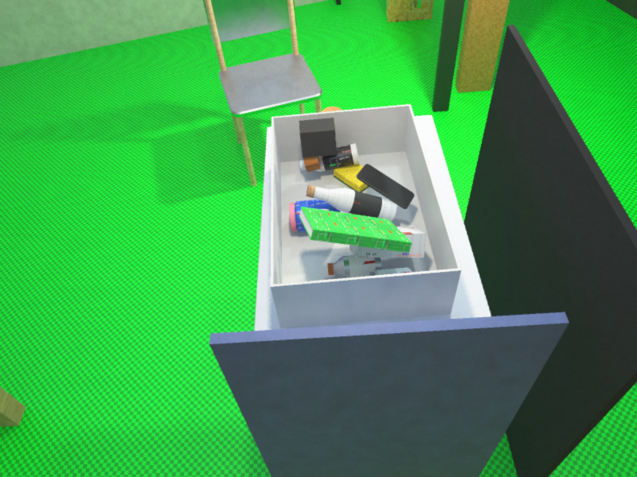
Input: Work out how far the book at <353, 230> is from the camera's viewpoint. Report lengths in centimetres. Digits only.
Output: 109
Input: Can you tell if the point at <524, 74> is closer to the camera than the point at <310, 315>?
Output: No.
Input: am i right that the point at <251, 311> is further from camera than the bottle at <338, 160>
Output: Yes.
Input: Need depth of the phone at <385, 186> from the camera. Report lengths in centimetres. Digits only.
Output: 132
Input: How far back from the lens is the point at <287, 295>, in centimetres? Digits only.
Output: 108
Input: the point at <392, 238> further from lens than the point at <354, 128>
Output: No.
